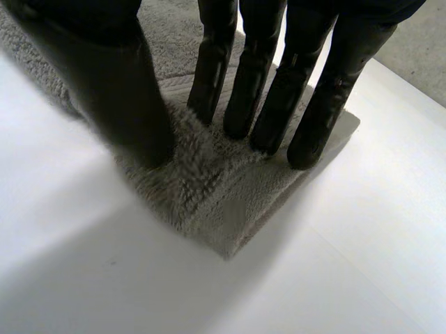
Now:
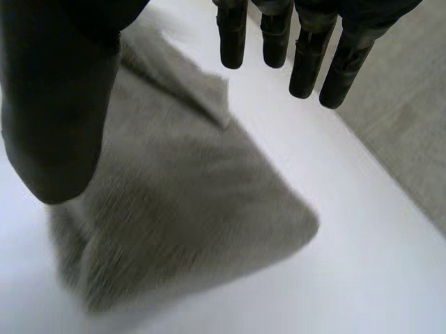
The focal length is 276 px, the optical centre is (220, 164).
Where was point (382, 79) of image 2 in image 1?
out of view
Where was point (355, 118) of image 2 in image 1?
out of view
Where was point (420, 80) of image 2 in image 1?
out of view
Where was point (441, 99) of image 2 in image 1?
out of view
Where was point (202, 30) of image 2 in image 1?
out of view
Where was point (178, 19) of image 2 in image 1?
out of view
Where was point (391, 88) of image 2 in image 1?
out of view
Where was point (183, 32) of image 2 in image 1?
out of view
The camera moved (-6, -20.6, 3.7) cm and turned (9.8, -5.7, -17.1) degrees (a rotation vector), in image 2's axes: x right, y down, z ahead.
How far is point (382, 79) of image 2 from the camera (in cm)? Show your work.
Match in image 1: out of view, so can't triangulate
Depth ≈ 60.2 cm
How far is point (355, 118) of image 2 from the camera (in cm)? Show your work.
Match in image 1: out of view, so can't triangulate
Depth ≈ 64.8 cm
